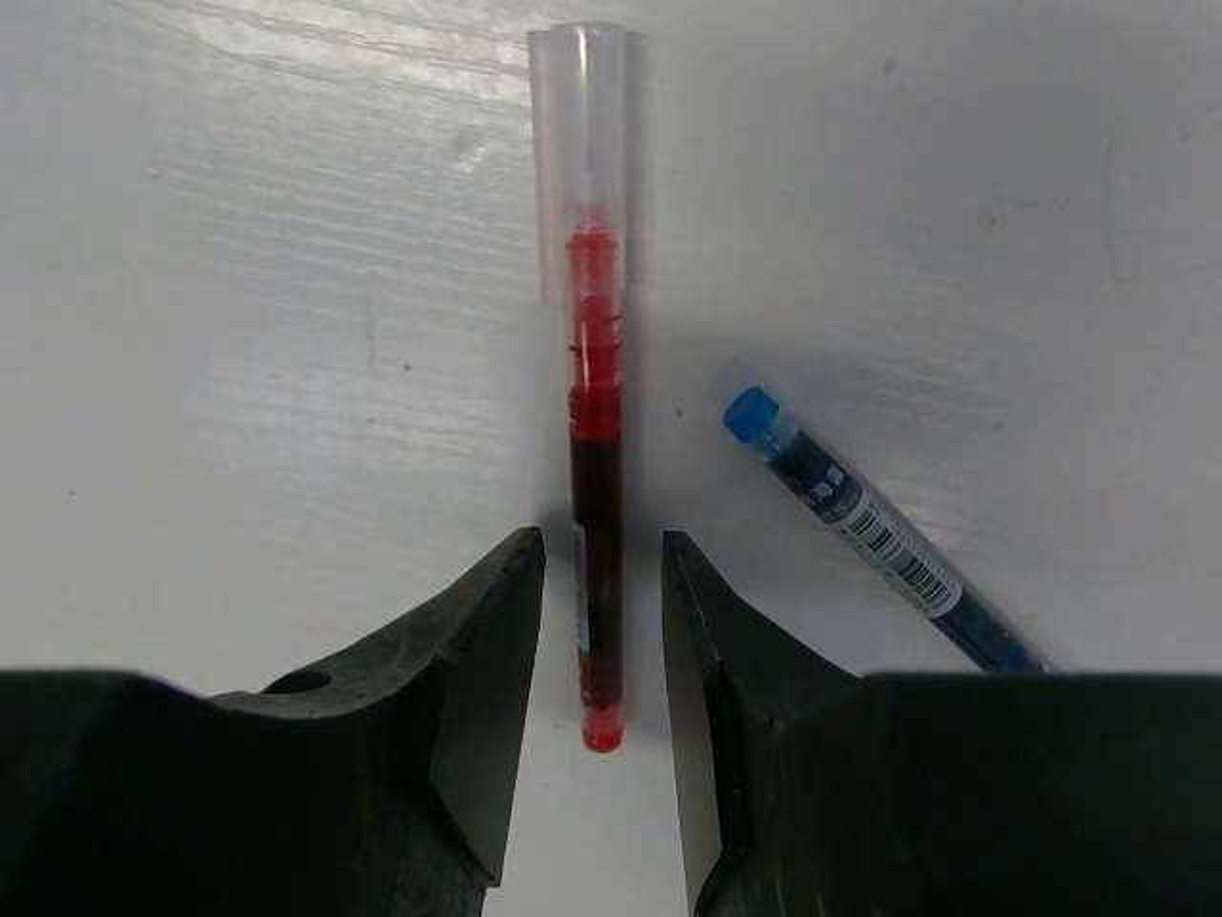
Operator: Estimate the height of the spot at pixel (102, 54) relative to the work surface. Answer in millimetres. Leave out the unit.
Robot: 0
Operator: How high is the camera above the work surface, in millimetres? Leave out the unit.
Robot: 129
